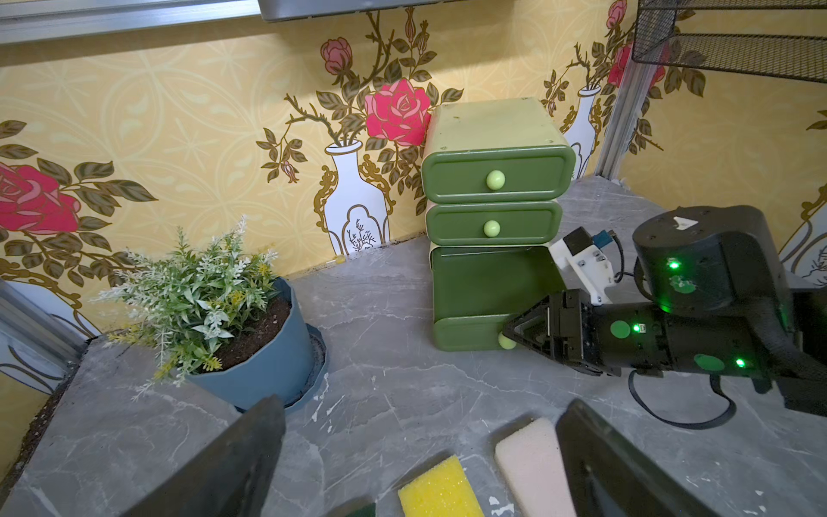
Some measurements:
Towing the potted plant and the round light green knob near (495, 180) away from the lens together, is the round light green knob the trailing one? no
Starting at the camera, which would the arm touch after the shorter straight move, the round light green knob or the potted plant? the potted plant
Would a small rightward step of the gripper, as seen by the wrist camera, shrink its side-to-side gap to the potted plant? no
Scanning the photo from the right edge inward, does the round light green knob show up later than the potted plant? no
